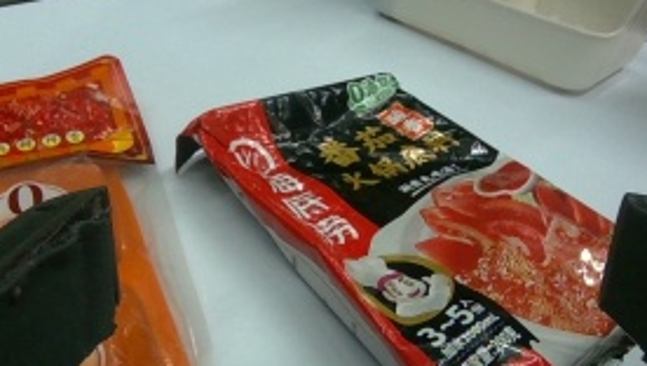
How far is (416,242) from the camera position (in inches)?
8.19

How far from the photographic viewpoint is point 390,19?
1.613 ft

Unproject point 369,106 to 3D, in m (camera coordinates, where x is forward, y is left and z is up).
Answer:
(0.307, -0.027, 0.045)

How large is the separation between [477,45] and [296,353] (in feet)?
1.097

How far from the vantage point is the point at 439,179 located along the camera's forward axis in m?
0.253

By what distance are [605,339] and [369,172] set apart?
127mm

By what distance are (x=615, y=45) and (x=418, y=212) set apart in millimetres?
256

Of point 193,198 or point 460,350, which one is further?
point 193,198

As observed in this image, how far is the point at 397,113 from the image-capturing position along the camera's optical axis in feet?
0.996

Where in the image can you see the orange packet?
(111,348)

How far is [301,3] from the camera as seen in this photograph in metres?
0.499

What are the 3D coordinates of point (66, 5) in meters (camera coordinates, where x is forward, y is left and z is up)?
(0.428, 0.218, 0.150)

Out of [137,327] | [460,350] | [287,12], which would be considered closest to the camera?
[460,350]

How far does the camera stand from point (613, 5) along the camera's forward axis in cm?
46.1

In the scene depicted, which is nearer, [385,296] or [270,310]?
[385,296]

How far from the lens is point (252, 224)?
24.2cm

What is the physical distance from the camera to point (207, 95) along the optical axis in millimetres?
334

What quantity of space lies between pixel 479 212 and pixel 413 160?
59 mm
